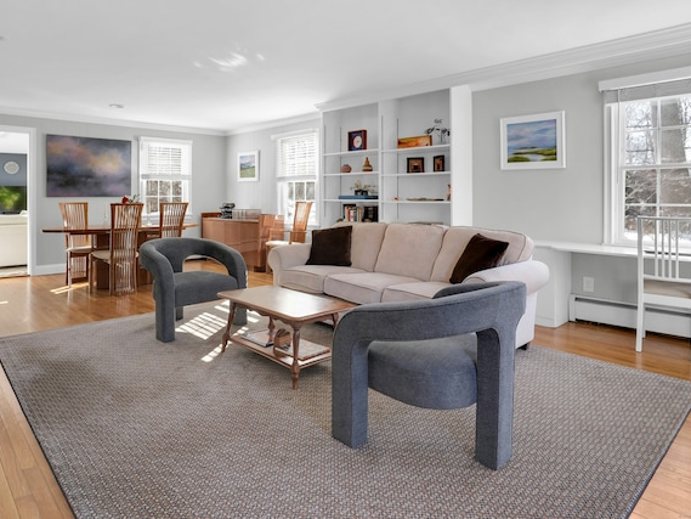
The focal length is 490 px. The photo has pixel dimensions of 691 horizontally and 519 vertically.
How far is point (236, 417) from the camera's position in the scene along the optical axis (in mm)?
2519

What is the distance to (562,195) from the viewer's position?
4696 millimetres

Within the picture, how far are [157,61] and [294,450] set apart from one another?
3932mm

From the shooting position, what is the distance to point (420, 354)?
2.09 metres

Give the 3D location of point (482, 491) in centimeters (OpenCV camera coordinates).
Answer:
(52, 88, 189)

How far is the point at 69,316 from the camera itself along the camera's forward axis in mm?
4655

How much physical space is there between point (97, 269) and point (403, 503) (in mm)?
5393

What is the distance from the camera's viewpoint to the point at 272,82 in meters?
5.37

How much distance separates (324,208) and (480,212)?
87.9 inches

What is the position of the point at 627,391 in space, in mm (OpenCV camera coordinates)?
(1637, 770, 2911)

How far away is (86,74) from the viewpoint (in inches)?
199

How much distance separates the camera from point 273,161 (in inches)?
320

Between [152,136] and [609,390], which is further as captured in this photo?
[152,136]

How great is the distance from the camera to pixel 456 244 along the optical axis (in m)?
3.95

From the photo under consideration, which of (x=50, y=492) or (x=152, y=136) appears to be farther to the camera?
(x=152, y=136)

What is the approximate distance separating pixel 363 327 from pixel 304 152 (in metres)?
6.04

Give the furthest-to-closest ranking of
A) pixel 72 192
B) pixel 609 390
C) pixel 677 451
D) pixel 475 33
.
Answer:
pixel 72 192
pixel 475 33
pixel 609 390
pixel 677 451

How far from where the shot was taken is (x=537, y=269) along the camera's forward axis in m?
3.59

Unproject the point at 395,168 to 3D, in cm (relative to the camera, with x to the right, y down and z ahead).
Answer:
(61, -113, 613)

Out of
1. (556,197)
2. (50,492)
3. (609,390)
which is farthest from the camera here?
(556,197)

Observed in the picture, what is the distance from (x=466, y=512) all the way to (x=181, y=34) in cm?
383

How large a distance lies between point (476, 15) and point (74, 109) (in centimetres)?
582
